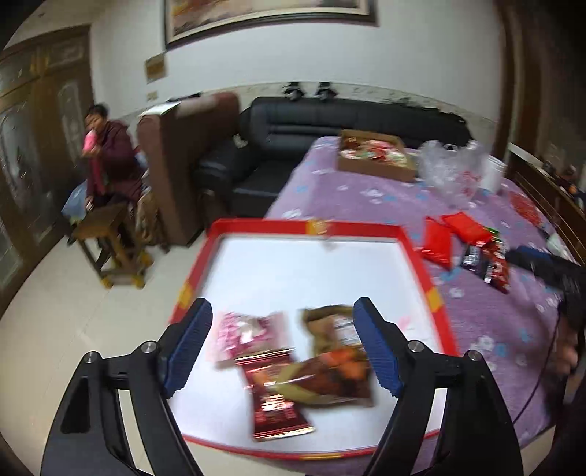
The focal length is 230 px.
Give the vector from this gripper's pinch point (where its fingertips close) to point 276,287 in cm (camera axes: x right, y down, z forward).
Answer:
(-0.6, 1.6, 11.2)

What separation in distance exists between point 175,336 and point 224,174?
49.75 inches

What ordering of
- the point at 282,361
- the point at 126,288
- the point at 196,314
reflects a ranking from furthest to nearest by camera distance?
the point at 126,288
the point at 282,361
the point at 196,314

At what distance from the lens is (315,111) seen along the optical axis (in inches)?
54.41

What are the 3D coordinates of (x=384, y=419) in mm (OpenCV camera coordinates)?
(83, 146, 126)

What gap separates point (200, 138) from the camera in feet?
4.21

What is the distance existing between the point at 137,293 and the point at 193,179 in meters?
0.80

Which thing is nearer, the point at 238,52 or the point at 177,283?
the point at 177,283

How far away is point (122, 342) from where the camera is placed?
897 millimetres

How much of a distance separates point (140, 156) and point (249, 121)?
0.83 meters

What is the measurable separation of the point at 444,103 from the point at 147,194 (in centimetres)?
232.2

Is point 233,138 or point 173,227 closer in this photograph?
point 173,227

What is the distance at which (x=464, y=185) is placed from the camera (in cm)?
38.3

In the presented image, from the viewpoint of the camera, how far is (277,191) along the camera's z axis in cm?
121.4

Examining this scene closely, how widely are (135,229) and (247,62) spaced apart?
1580mm

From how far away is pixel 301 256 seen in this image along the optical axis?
0.28 metres

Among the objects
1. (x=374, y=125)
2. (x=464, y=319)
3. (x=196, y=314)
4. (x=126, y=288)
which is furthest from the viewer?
(x=374, y=125)

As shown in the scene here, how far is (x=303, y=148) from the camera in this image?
1443mm

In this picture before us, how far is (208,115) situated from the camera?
128.0cm

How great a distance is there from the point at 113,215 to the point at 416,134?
79.40 inches

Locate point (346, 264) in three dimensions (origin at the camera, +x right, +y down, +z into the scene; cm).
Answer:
(7.8, 3.0, 26.6)

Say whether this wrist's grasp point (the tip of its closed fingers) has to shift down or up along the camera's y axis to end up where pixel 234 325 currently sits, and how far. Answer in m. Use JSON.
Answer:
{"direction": "down", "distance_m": 0.046}

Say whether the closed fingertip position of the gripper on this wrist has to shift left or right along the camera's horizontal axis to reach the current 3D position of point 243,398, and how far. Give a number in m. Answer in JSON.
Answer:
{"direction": "left", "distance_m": 0.032}

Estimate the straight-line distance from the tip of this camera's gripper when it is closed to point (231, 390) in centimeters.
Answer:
10.2

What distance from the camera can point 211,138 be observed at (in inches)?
54.84

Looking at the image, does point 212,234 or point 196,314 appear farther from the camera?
point 212,234

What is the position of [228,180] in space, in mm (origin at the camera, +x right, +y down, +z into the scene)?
(-309, -344, 1246)
